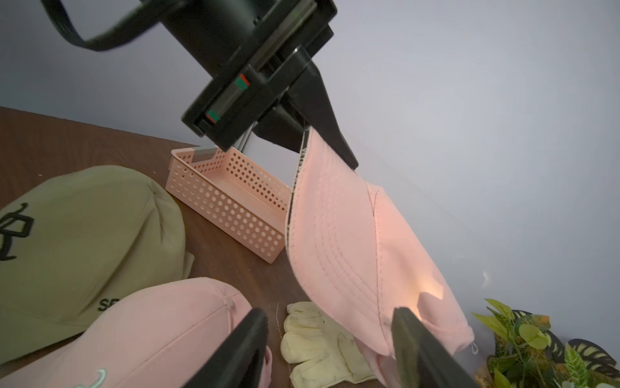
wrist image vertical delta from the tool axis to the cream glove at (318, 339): 31 cm down
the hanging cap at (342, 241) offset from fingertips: 1 cm right / 0 cm up / 5 cm forward
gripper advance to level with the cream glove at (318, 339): 18 cm
